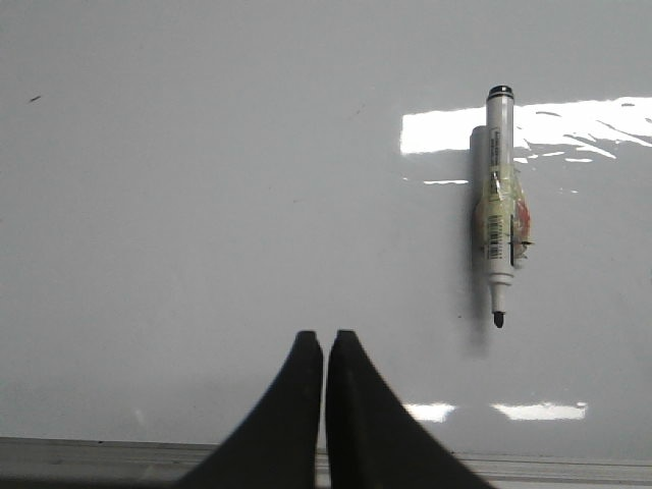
[request] What's farther from the viewpoint: the spot at column 153, row 416 or the spot at column 322, row 152?
[reply] the spot at column 322, row 152
[request] which is deeper the spot at column 206, row 311 or the spot at column 414, row 101
[reply] the spot at column 414, row 101
[request] For this image, determine the depth of the spot at column 523, row 302. [inches] No need to be exact.
[reply] 11 inches
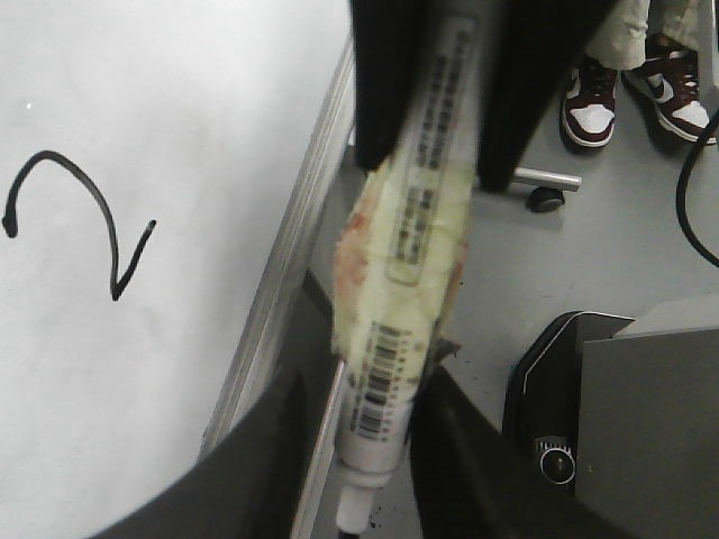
[request] What's farther from the viewpoint: the spot at column 701, row 464 or the spot at column 329, row 56?
[reply] the spot at column 701, row 464
[request] which is deeper the spot at column 378, row 341 or the spot at column 70, row 76
[reply] the spot at column 70, row 76
[request] For this image, determine the depth of the spot at column 360, row 203. [inches] No need to be exact.
[reply] 4 inches
